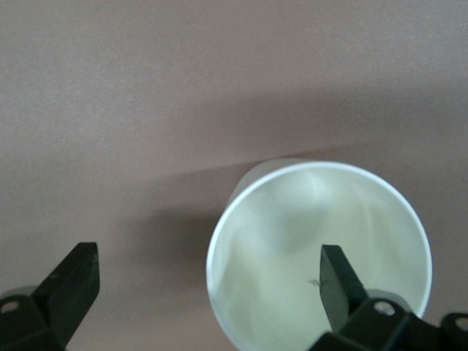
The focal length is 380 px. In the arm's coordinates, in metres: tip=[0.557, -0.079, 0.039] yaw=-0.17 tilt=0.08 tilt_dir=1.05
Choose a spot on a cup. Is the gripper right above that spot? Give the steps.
Cup: at (291, 206)
Going straight down, the gripper lands at: (209, 265)
Offset right in the picture ≈ 0.044 m
Offset up in the picture ≈ 0.016 m
Picture right, in the arm's axes = (cos(yaw), sin(yaw)) = (cos(-0.17), sin(-0.17)) = (0.986, -0.169)
Picture up, in the arm's axes = (-sin(yaw), cos(yaw)) = (0.169, 0.986)
Move = offset right · picture right + offset up · picture up = 0.044 · (0.986, -0.169) + 0.016 · (0.169, 0.986) = (0.046, 0.008) m
Target = tip + move = (0.557, -0.079) + (0.046, 0.008) = (0.603, -0.071) m
Length of the move = √(0.046² + 0.008²) = 0.047 m
Lined up (within 0.02 m)? 0.047 ≥ 0.02, so no
